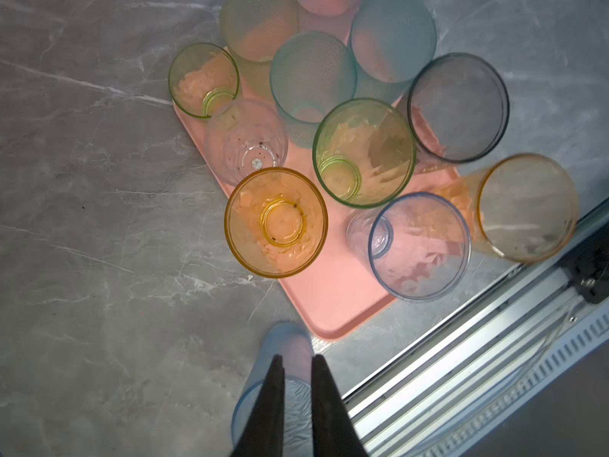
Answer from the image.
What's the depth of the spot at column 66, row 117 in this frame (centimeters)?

33.7 cm

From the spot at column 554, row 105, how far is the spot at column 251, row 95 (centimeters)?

41.4 cm

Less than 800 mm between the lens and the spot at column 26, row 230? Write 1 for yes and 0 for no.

1

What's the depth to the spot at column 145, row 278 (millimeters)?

341 mm

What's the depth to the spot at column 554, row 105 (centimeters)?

35.9 cm

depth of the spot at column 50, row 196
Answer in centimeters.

33.6 cm

